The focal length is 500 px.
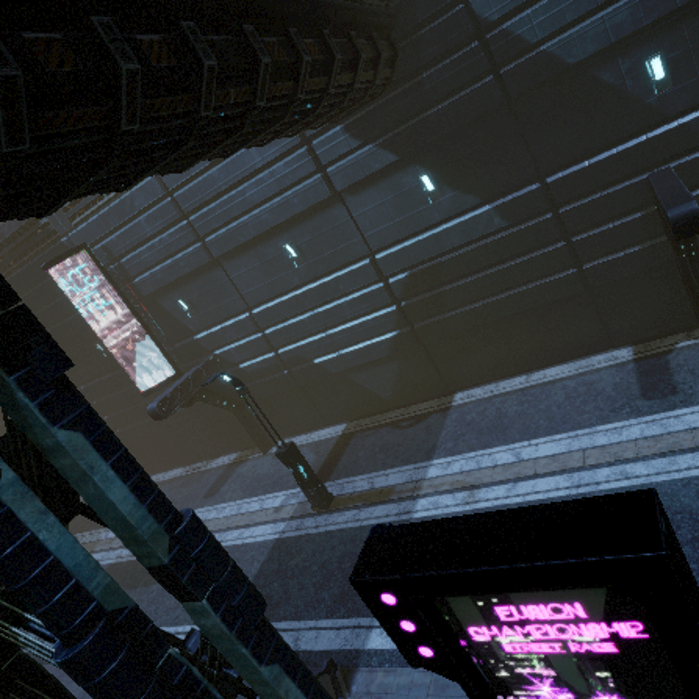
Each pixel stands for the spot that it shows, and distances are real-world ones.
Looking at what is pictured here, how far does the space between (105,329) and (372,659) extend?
19107 millimetres

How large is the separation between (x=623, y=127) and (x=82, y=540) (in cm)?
2836

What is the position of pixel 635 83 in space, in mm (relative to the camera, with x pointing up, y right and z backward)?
(6718, 7219, -11390)

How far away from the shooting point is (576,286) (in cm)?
1446

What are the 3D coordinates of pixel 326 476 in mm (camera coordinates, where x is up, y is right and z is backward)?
(-4447, -729, -18508)

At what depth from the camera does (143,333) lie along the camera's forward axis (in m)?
23.5

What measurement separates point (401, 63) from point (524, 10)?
3.45 meters

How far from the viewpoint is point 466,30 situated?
12140 mm

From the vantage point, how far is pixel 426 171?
1468cm

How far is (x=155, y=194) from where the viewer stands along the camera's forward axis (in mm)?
18898

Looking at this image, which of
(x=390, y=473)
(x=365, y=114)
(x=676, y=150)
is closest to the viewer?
(x=676, y=150)

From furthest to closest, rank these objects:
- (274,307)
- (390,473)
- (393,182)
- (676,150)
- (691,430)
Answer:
1. (274,307)
2. (390,473)
3. (393,182)
4. (676,150)
5. (691,430)

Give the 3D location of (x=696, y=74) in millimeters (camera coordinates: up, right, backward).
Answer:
(6703, 8444, -10792)

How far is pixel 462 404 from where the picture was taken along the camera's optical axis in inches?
689

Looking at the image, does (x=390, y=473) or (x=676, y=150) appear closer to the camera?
(x=676, y=150)

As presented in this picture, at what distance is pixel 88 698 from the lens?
50.6ft

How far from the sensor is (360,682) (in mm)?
10672

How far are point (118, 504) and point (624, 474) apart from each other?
10.5 meters

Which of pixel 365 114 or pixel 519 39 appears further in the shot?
pixel 365 114

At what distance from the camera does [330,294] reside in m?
18.2

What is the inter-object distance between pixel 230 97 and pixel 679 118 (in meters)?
11.2

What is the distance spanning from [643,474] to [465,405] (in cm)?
711

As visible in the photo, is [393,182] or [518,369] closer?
[393,182]
